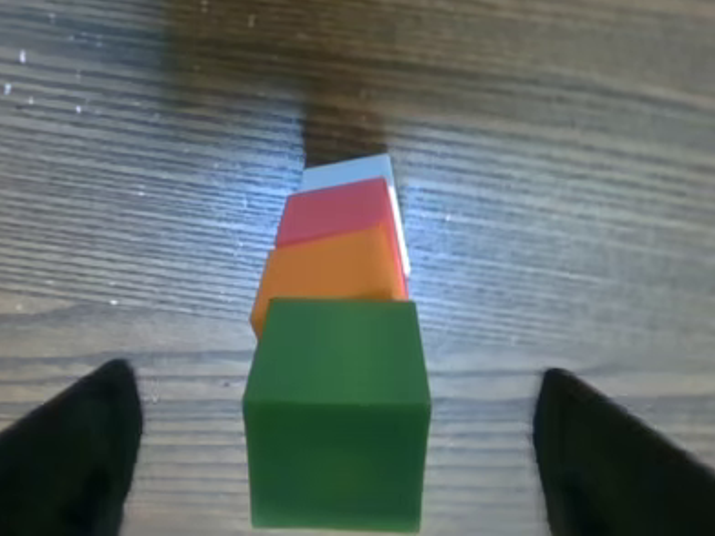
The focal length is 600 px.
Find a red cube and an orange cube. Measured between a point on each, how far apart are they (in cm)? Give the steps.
Red cube: at (340, 216), depth ≈ 13.3 cm
Orange cube: at (327, 274), depth ≈ 11.3 cm
Gap across the image ≈ 1.1 cm
Depth gap = 13.3 - 11.3 = 2.0 cm
Total distance = sqrt(gap across the image^2 + depth gap^2) = sqrt(1.1^2 + 2.0^2) = 2.3 cm
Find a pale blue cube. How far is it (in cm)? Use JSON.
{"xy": [349, 170], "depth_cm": 16.8}
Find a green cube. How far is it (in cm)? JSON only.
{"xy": [340, 409], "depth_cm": 8.2}
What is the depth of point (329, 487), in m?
0.09
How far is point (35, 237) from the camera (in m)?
0.19
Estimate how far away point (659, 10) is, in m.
0.15
